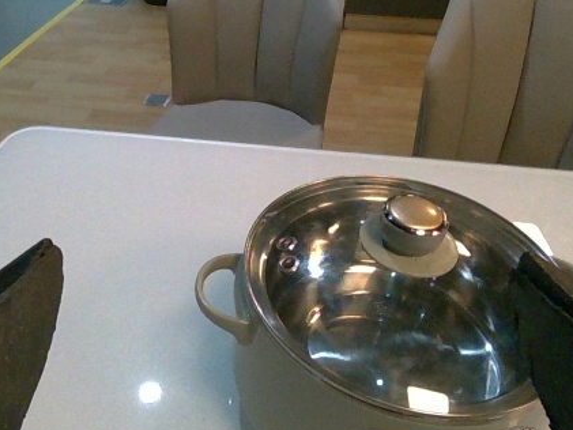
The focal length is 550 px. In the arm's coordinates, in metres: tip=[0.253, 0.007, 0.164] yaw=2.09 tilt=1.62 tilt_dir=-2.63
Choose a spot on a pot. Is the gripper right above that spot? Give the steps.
Pot: at (304, 400)
Where the gripper would land: below the picture
Gap right in the picture ~ 0.042 m
Gap up in the picture ~ 0.148 m
Picture right, in the arm's axes = (cos(yaw), sin(yaw)) = (cos(2.09), sin(2.09)) = (-0.496, 0.868)
Picture up, in the arm's axes = (-sin(yaw), cos(yaw)) = (-0.868, -0.496)
Move = gap right * picture right + gap up * picture up = 0.042 * (-0.496, 0.868) + 0.148 * (-0.868, -0.496) = (-0.149, -0.037) m
Target = tip + move = (0.253, 0.007) + (-0.149, -0.037) = (0.104, -0.030) m
Distance to move = sqrt((-0.149)**2 + (-0.037)**2) = 0.154 m
Lined up (within 0.02 m)? 0.154 >= 0.02, so no
